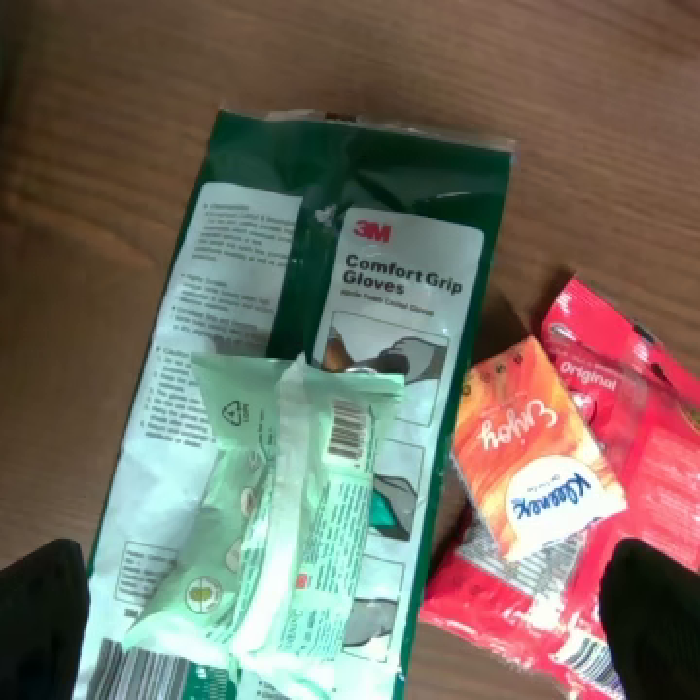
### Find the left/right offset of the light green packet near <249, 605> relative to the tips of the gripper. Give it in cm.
Left by 3.0 cm

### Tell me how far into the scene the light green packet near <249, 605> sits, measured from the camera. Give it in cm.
21.7 cm

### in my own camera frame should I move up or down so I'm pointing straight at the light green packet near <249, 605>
Down

